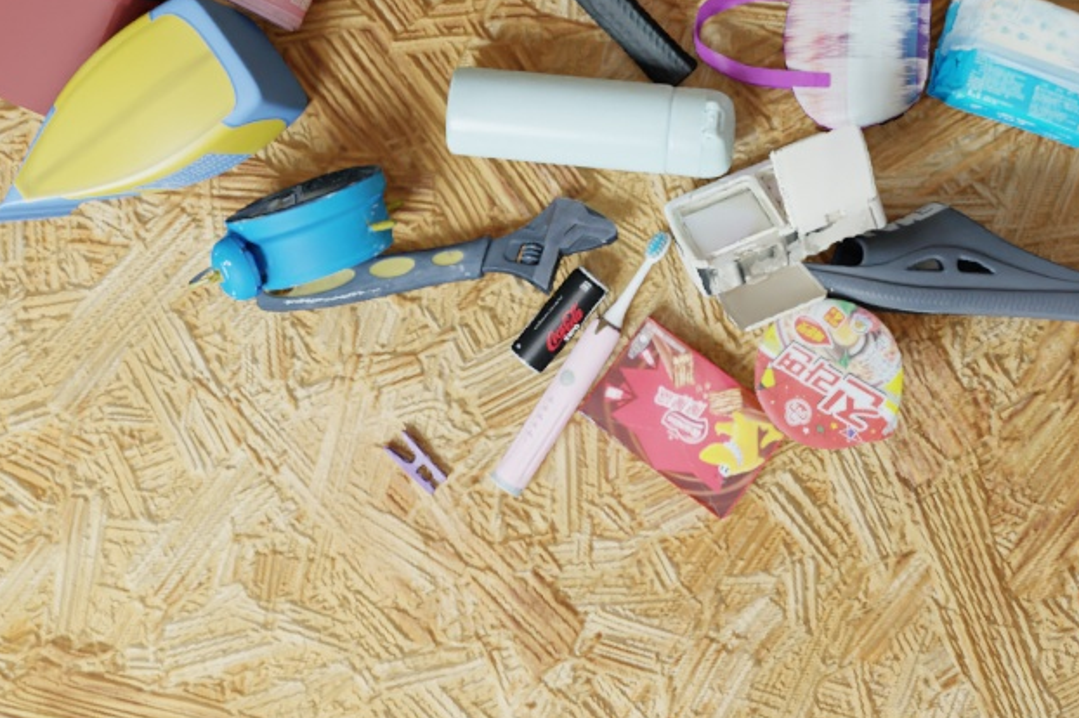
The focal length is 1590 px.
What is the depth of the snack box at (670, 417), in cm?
117.0
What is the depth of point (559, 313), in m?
1.16
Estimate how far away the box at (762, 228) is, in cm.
109.3
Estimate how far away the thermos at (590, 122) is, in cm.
115.8
